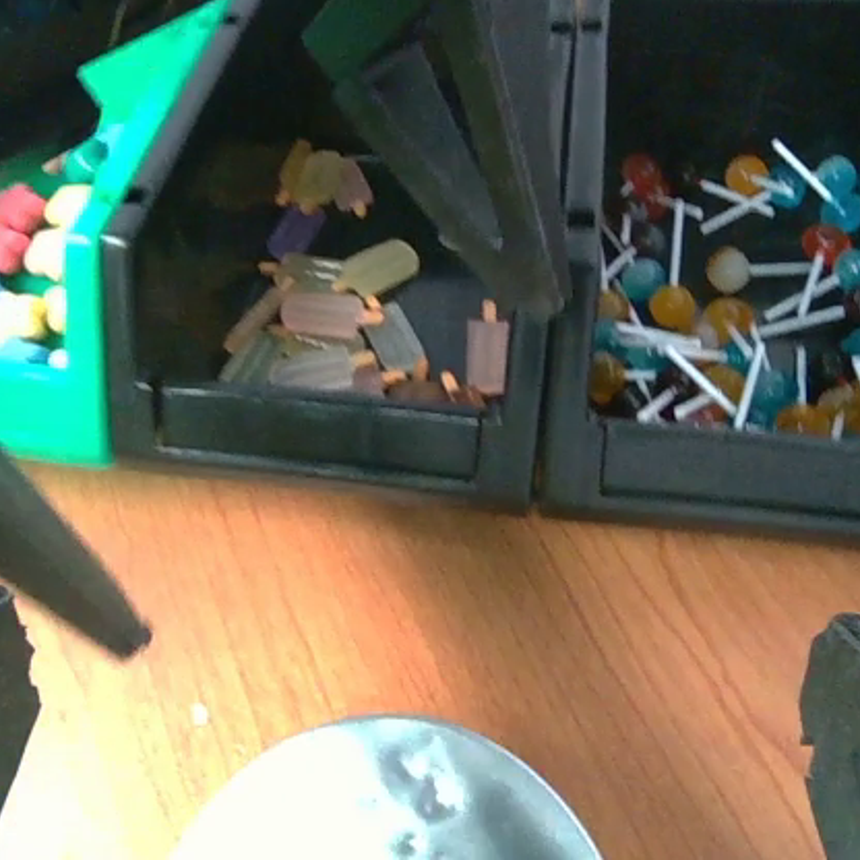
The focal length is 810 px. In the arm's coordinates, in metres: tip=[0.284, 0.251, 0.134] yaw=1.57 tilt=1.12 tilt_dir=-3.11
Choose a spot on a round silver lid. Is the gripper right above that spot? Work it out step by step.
Round silver lid: at (375, 786)
Going straight down, the gripper lands at: (447, 770)
Gap right in the image ≈ -0.013 m
Gap up in the image ≈ -0.003 m
Image right, in the arm's axes = (cos(yaw), sin(yaw)) = (cos(1.57), sin(1.57)) = (0.001, 1.000)
Image up, in the arm's axes = (-sin(yaw), cos(yaw)) = (-1.000, 0.001)
Move = gap right × image right + gap up × image up = -0.013 × (0.001, 1.000) + (-0.003) × (-1.000, 0.001) = (0.003, -0.013) m
New position = tip + move = (0.284, 0.251) + (0.003, -0.013) = (0.287, 0.238) m
Distance to move = √(0.003² + (-0.013)²) = 0.013 m
Lined up (within 0.02 m)? 0.013 < 0.02, so yes
